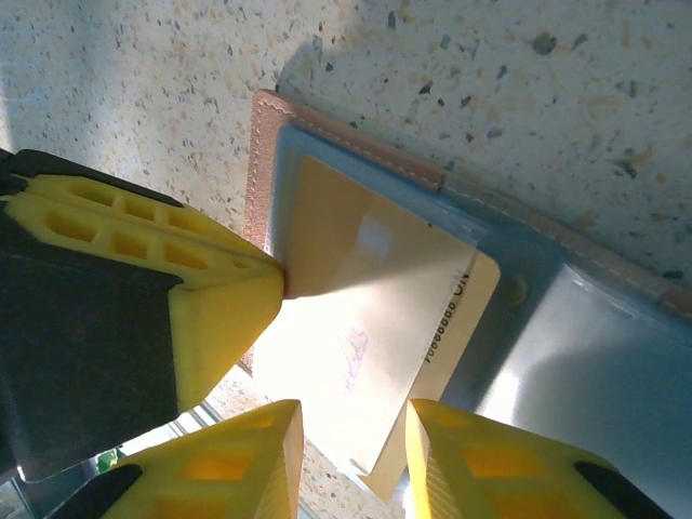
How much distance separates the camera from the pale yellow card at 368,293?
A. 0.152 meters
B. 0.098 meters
B
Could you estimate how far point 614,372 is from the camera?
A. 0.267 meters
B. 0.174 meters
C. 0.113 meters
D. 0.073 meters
D
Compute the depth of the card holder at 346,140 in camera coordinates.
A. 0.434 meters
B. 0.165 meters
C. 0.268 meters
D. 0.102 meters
D
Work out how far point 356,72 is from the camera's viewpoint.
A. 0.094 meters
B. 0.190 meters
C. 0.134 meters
A
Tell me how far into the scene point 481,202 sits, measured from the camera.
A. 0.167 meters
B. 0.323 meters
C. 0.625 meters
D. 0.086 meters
D
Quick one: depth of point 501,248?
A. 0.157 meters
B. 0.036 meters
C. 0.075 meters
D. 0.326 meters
C
